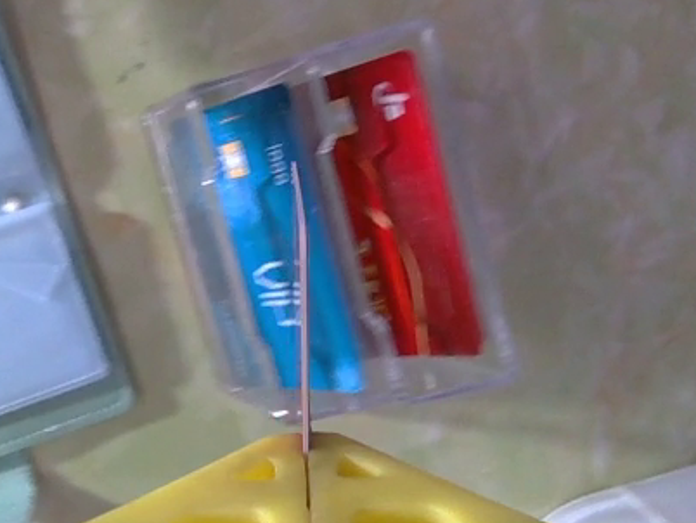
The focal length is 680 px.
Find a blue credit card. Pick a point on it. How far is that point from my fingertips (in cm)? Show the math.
Where the fingertips would meet: at (306, 467), depth ≈ 9.3 cm
Blue credit card: at (251, 129), depth ≈ 20.1 cm
Forward = object depth - fingertip depth = 20.1 - 9.3 = 10.8 cm
Right of the fingertips ≈ -1.4 cm
Down from the fingertips ≈ -5.9 cm
Distance = √(forward² + right² + down²) = √(10.8² + (-1.4)² + (-5.9)²) = 12.4 cm
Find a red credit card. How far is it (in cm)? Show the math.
Location: (418, 279)
Edges: (364, 64), (436, 353)
Span in the image = √((436 - 364)² + (353 - 64)²) = 298 px
Actual span ≈ 8.6 cm
Distance = focal length · actual span / span in the image = 680 · 8.6 / 298 = 19.6 cm
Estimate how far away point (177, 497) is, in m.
0.07
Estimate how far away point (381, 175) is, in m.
0.19
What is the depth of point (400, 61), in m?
0.18
